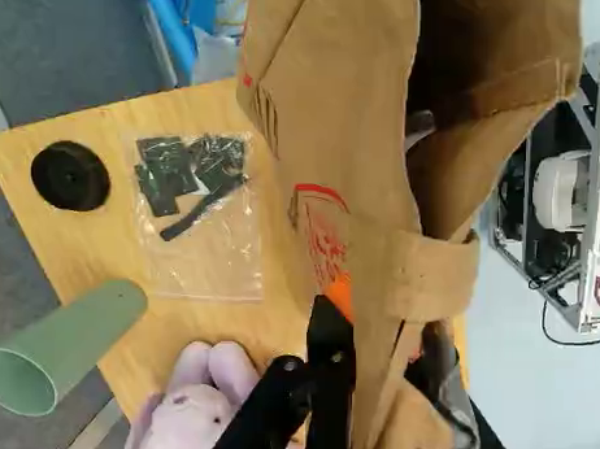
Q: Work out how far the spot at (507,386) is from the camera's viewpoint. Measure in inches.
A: 47.2 in
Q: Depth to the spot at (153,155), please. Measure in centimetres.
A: 43.0 cm
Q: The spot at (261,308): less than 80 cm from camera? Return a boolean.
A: true
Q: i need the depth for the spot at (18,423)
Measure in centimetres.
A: 47.7 cm
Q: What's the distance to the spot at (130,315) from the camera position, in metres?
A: 0.471 m
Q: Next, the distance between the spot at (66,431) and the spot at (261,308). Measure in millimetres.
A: 369 mm
